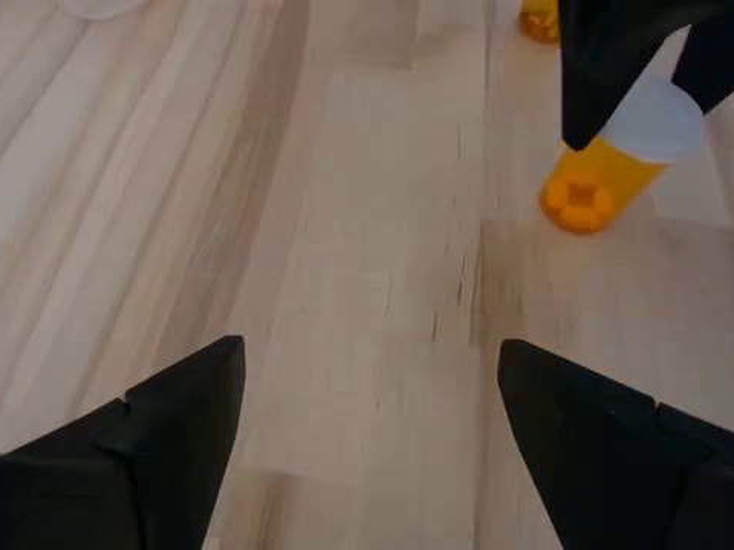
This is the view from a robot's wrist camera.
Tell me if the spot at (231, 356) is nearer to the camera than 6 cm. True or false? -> False.
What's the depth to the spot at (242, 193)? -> 26 cm.
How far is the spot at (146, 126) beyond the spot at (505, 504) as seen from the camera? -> 8 cm.
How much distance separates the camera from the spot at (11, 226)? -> 23 cm.
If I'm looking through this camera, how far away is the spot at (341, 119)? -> 29 cm.
